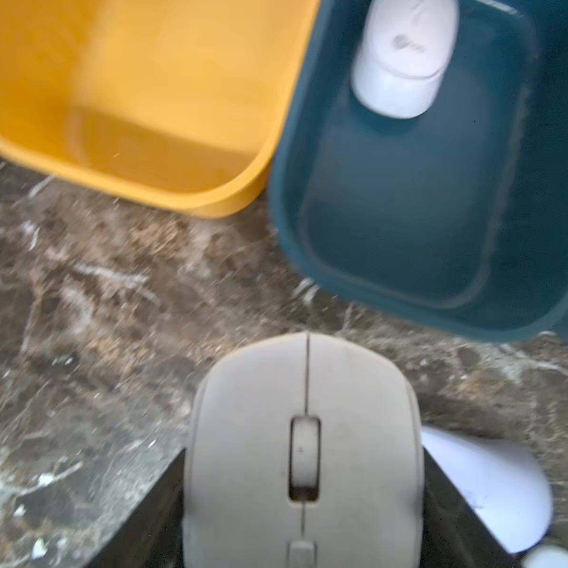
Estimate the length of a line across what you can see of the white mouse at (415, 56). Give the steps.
Real span ≈ 5.8 cm
Edges: (360, 40), (447, 66)
Span in pixels = √((447 − 360)² + (66 − 40)²) = 91 px
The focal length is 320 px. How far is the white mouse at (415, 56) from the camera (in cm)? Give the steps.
Distance from the camera = focal length × real span / span in pixels = 320 × 5.8 / 91 = 20.4 cm
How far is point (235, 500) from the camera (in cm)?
6.7
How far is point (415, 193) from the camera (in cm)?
22.3
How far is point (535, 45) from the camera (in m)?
0.232
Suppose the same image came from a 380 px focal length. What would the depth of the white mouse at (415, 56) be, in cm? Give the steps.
Distance from the camera = focal length × real span / span in pixels = 380 × 5.8 / 91 = 24.2 cm
